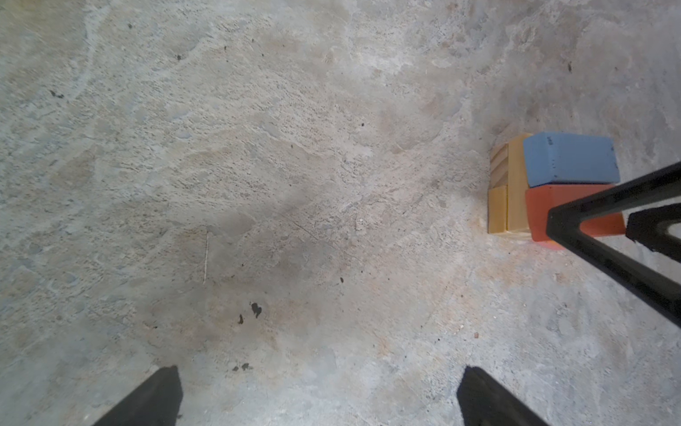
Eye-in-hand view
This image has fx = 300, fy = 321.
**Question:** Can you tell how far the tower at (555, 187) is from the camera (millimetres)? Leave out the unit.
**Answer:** 182

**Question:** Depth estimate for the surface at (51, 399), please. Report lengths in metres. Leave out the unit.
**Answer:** 0.117

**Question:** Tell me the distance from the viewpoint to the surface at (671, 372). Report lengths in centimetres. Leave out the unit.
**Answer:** 26.5

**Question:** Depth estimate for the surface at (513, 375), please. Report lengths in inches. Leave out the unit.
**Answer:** 8.1

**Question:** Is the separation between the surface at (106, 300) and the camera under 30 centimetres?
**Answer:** Yep.

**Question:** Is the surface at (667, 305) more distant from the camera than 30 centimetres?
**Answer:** Nope.

